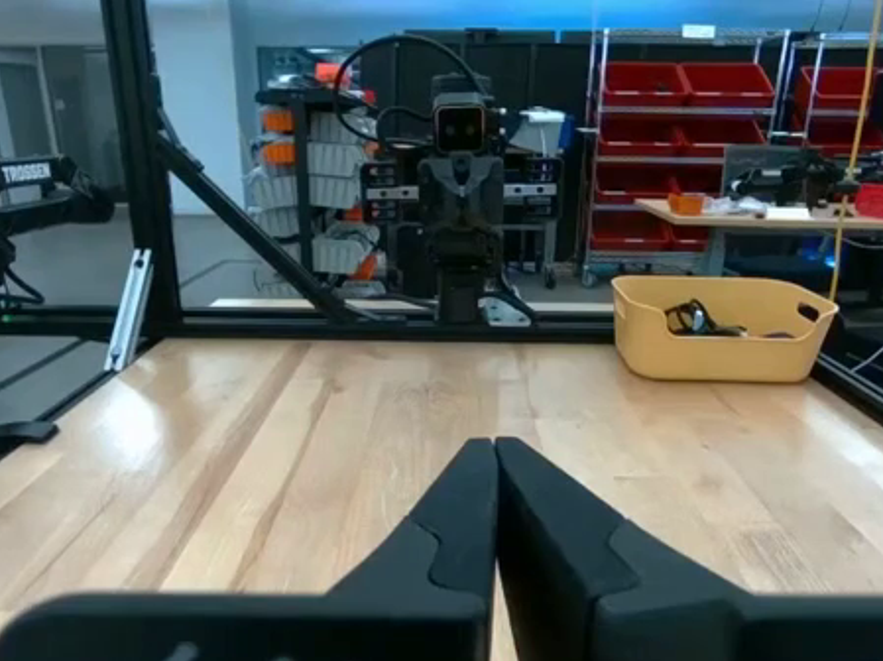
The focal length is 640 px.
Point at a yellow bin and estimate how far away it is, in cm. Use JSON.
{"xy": [764, 303], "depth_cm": 69.8}
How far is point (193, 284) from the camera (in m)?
4.321
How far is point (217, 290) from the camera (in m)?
4.037
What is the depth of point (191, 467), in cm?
47.2
